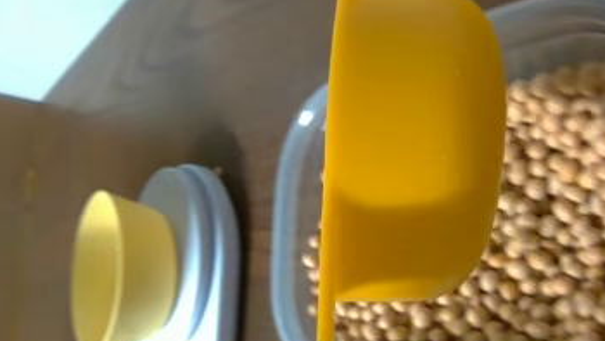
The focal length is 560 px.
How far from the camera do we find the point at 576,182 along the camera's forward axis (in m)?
0.169

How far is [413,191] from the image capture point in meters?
0.100

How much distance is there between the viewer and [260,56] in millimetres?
423

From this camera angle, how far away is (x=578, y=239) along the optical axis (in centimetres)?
16.6

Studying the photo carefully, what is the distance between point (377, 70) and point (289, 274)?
141 millimetres

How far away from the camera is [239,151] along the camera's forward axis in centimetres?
42.8

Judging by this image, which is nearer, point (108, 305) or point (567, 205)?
point (567, 205)

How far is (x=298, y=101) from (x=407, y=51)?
0.270m

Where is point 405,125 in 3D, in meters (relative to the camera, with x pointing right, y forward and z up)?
(0.018, 0.101, 0.008)

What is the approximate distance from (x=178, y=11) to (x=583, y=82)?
0.478 meters

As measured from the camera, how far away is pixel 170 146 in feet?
1.786

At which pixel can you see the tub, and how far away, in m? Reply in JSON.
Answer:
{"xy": [574, 206], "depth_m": 0.168}

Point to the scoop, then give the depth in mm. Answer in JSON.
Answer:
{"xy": [410, 135], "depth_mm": 101}

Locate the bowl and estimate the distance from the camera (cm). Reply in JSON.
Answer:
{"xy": [121, 272], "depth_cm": 35.8}

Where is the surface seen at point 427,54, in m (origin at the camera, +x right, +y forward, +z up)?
(0.023, 0.104, 0.021)

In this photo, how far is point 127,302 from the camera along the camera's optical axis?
1.183ft

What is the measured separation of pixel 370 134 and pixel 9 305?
3.747 ft

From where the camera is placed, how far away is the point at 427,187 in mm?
100

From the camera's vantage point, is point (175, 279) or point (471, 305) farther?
point (175, 279)

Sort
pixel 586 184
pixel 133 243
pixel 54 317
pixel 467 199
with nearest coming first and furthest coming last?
pixel 467 199
pixel 586 184
pixel 133 243
pixel 54 317
